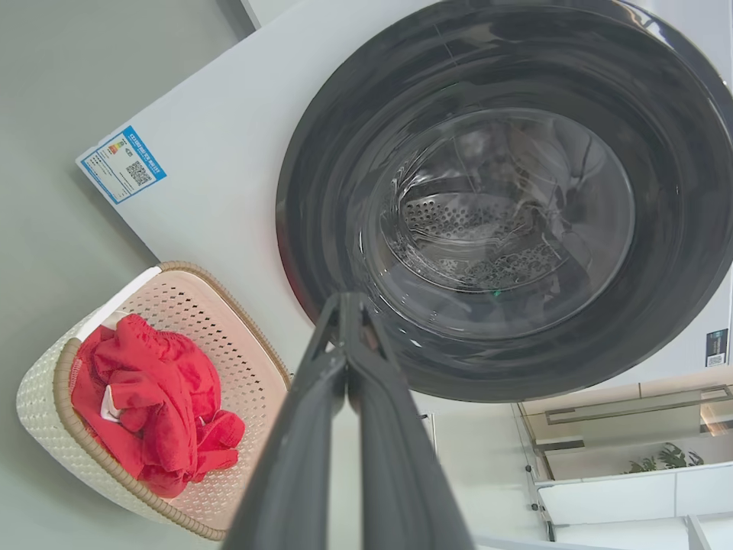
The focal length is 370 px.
In this picture, how far from the camera is the surface at (195,307), in centimetres? Answer in a sentence.
=> The distance from the camera to the surface at (195,307) is 49 centimeters.
the depth at the surface at (595,130), in centimetres? Answer in a sentence.
=> The camera is separated from the surface at (595,130) by 36 centimeters.
Would you say the surface at (579,48) sits under 10 centimeters away from the camera? Write 1 for yes and 0 for no.
=> 0
What's the distance to the surface at (110,461) from the camera position, in centimetres? Answer in a sentence.
=> Judging by eye, the surface at (110,461) is 32 centimeters from the camera.
